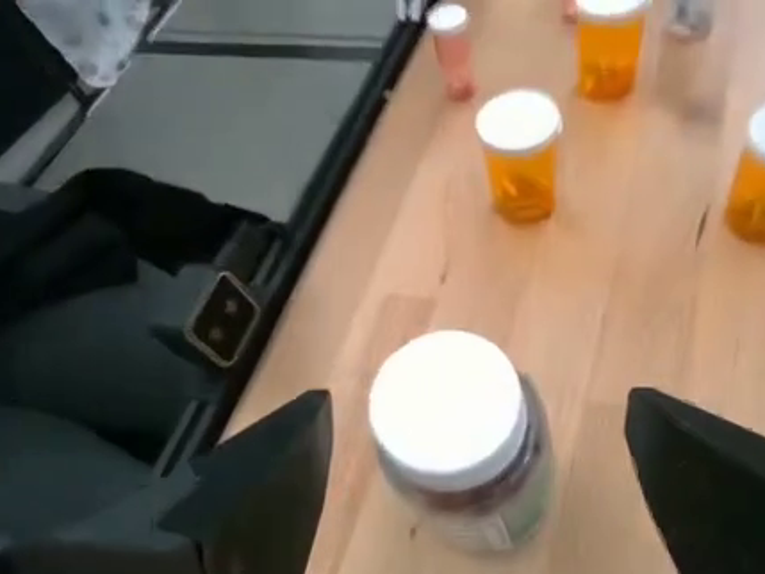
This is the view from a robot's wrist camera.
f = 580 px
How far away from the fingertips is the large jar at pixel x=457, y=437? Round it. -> About 7 cm.
